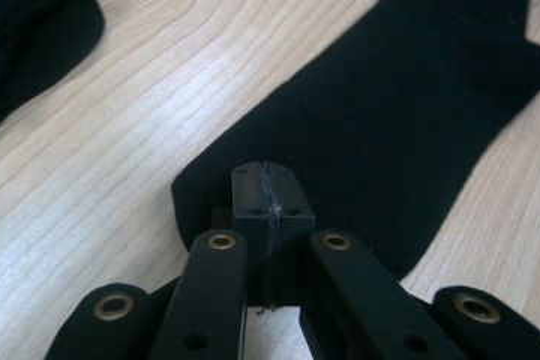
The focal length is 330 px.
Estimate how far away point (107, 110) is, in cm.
12.1
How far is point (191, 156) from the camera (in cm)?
11.8
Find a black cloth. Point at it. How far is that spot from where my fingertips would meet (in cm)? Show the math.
Where the fingertips would meet: pixel (259, 198), depth: about 11.2 cm
Black cloth: pixel (380, 123), depth: about 13.4 cm
Forward = object depth - fingertip depth = 13.4 - 11.2 = 2.2 cm
Right of the fingertips: about 5.2 cm
Down from the fingertips: about -3.0 cm
Distance = sqrt(forward^2 + right^2 + down^2) = sqrt(2.2^2 + 5.2^2 + (-3.0)^2) = 6.4 cm
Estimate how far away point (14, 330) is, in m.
0.090
